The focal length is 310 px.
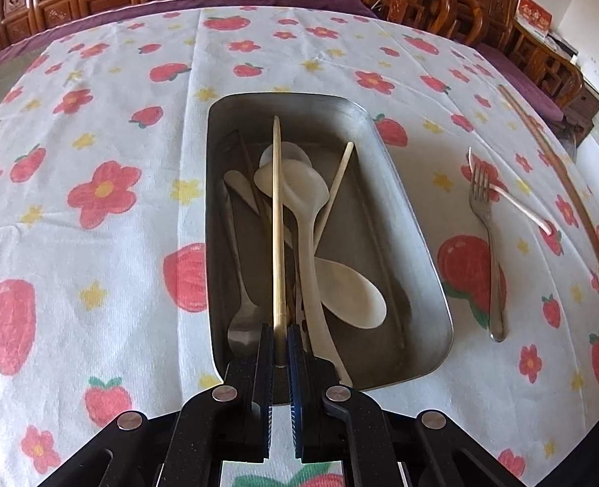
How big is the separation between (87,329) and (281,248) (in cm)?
14.0

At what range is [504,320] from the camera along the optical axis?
0.699 ft

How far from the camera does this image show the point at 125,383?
150 millimetres

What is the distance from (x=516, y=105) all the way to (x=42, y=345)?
0.779 meters

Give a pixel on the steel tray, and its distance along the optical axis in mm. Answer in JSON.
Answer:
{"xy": [398, 250], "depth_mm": 198}

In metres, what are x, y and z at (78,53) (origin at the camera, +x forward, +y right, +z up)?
(0.343, -0.367, 0.333)

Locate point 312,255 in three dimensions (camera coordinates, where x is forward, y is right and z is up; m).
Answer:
(0.188, 0.008, -0.007)

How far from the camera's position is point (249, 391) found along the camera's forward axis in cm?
8.2

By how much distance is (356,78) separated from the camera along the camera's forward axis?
0.355 meters

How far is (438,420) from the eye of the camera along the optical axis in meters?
0.064

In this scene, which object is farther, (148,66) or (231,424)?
(148,66)

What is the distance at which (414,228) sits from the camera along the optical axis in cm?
17.5

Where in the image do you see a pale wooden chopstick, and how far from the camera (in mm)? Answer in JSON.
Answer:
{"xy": [278, 218], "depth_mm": 165}

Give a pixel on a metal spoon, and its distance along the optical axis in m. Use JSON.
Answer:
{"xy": [243, 317], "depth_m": 0.182}

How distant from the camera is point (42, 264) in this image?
174mm

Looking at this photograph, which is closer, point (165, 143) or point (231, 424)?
point (231, 424)

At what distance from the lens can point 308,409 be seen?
74 mm

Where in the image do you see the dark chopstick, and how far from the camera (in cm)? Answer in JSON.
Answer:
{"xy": [250, 174], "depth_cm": 23.5}

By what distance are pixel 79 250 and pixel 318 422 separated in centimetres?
20.9

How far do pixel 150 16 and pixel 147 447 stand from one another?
0.675 metres

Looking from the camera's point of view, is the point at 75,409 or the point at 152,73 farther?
the point at 152,73

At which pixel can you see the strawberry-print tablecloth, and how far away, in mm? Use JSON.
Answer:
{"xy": [82, 198], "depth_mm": 208}
